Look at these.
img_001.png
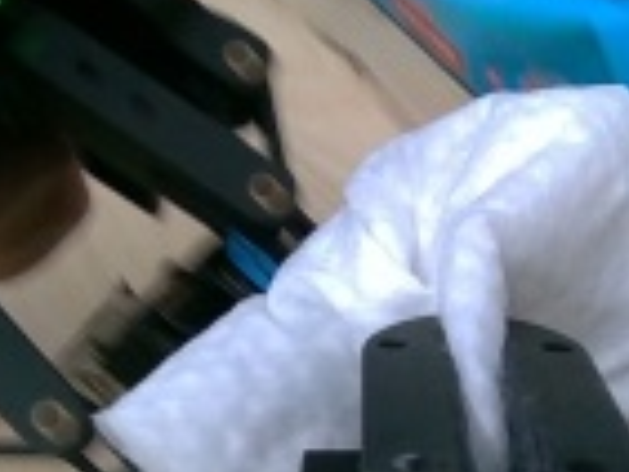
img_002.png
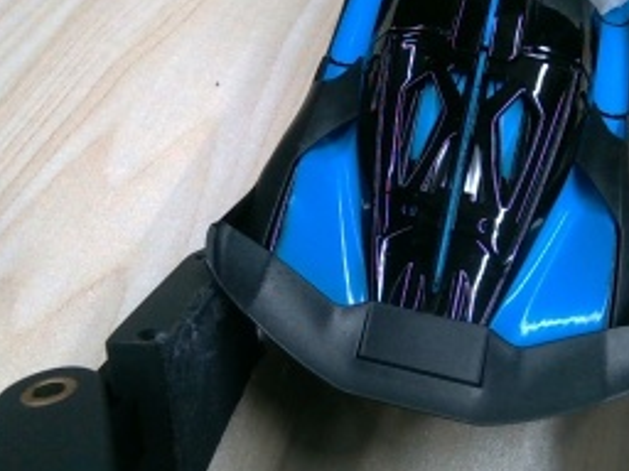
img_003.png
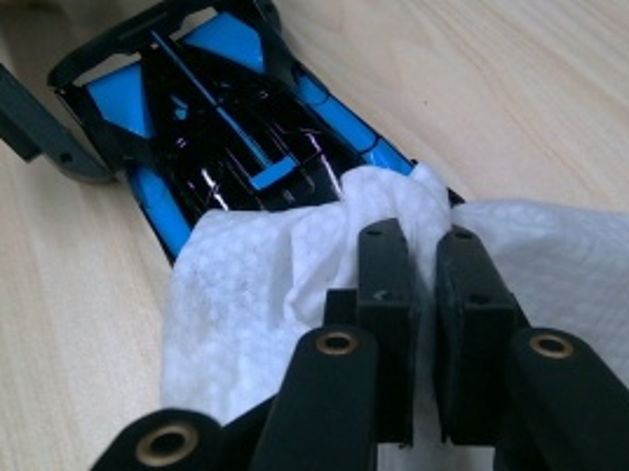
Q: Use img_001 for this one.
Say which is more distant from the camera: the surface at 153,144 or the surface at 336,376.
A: The surface at 153,144, it's more distant.
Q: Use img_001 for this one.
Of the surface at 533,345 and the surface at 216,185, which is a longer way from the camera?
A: My answer is the surface at 216,185.
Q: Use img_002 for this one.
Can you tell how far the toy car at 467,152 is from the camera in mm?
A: 77 millimeters or so.
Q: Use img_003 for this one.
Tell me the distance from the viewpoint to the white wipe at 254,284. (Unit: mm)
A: Approximately 106 millimeters.
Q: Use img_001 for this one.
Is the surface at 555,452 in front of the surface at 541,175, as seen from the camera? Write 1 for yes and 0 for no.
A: 1
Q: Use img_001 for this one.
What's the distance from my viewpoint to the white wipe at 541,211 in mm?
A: The white wipe at 541,211 sits about 93 millimeters away.
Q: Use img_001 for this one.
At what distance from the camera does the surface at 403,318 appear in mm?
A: It's 98 millimeters away.
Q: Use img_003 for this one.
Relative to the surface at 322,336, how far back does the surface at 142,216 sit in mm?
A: The surface at 142,216 is 97 millimeters farther back.
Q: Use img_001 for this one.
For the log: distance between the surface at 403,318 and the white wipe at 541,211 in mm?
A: 17 millimeters or so.
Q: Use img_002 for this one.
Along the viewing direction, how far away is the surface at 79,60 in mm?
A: Around 149 millimeters.
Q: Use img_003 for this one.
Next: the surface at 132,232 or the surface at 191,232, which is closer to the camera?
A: The surface at 191,232, I think.
